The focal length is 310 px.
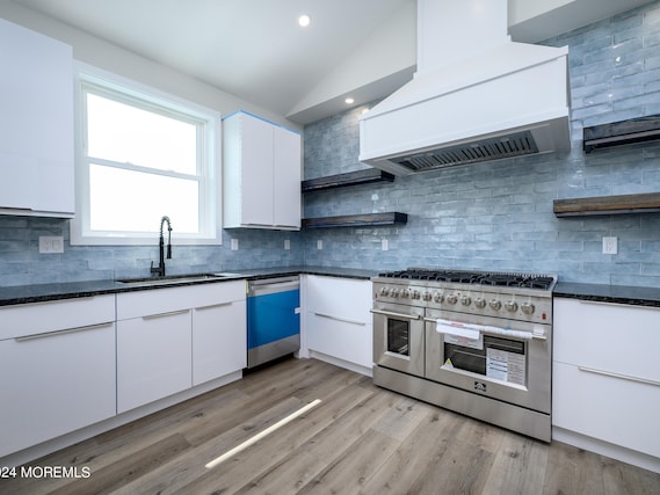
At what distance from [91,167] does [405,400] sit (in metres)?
3.03

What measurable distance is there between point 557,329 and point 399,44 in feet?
8.64

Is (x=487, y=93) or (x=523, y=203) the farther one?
(x=523, y=203)

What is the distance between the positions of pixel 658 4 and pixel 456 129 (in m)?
1.48

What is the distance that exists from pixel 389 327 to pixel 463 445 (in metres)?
0.93

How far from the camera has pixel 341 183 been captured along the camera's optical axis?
337 cm

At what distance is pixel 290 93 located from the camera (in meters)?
3.54

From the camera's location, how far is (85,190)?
2.46 metres

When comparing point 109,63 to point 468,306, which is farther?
point 109,63

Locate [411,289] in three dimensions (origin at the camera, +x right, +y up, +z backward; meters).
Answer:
(0.63, -0.32, -2.33)

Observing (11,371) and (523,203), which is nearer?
(11,371)

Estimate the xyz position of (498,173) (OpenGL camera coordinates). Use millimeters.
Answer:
(1407, 618, -2513)

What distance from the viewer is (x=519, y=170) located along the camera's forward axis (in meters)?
2.41

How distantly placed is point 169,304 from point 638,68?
356cm

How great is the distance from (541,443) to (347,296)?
1.68 meters

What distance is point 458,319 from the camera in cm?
210

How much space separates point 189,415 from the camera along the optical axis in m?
2.23

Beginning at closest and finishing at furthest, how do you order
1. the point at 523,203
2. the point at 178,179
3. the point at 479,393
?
the point at 479,393 → the point at 523,203 → the point at 178,179

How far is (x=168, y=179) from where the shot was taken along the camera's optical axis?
3021 mm

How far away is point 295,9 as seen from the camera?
2.64 metres

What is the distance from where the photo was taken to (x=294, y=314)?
3170 mm

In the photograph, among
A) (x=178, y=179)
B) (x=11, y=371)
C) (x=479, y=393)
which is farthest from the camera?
(x=178, y=179)

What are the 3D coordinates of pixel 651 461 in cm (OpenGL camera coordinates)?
(169, -113, -155)
